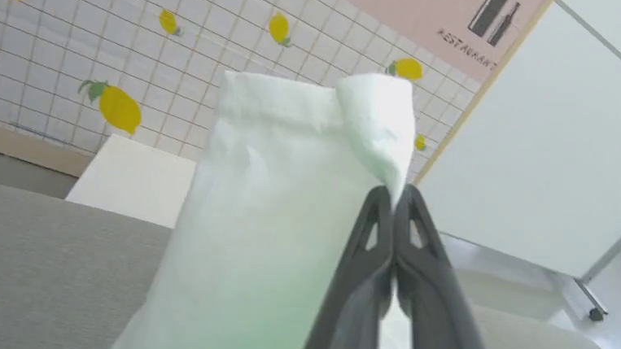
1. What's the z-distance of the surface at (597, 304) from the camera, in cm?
164.3 cm
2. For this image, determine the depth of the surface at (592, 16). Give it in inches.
40.3 in
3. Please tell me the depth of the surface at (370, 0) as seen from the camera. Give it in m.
0.799 m
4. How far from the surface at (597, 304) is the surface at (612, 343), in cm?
18.6 cm
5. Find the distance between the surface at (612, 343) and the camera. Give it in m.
1.510 m
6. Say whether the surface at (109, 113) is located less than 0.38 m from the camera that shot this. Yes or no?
no
